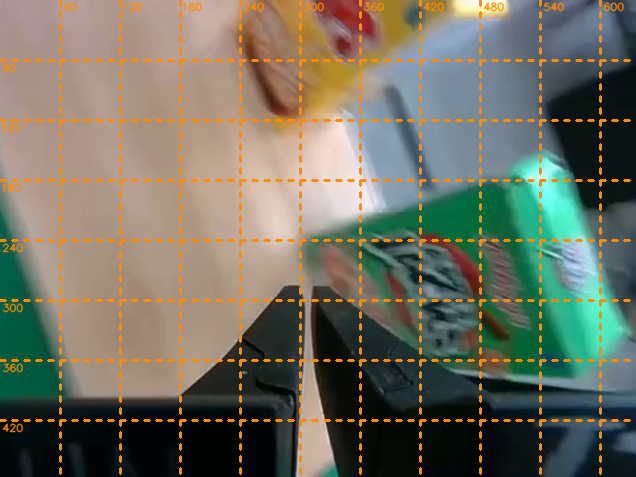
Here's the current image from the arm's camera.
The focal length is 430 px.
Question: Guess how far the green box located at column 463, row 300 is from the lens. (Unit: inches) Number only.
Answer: 7.0

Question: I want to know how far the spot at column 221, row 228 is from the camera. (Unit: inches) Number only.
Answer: 8.7

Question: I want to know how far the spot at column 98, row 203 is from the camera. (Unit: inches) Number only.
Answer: 7.4

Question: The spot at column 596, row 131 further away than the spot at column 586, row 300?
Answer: Yep

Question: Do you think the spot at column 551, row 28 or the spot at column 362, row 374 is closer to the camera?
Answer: spot at column 362, row 374

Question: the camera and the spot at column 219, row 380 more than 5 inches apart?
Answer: Nope

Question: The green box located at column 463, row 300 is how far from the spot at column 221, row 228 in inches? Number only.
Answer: 4.7

